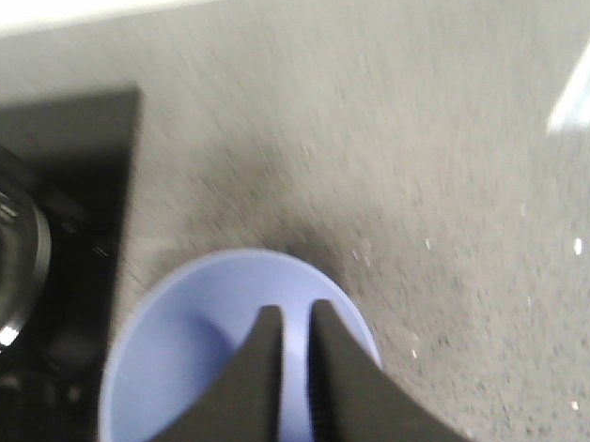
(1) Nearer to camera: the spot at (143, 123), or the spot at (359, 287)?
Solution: the spot at (359, 287)
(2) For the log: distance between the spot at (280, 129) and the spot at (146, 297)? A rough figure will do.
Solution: ~172 mm
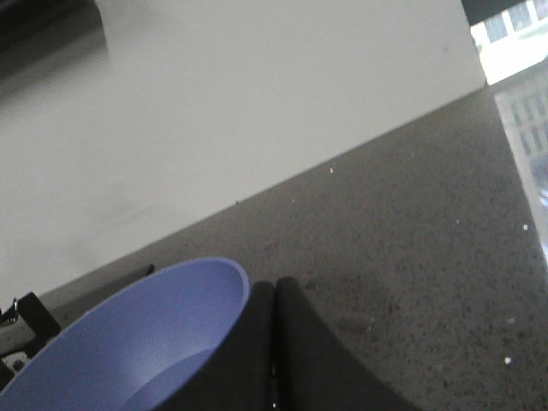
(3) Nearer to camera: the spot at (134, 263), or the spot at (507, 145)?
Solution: the spot at (507, 145)
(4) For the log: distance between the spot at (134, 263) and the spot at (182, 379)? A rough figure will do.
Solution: ~326 mm
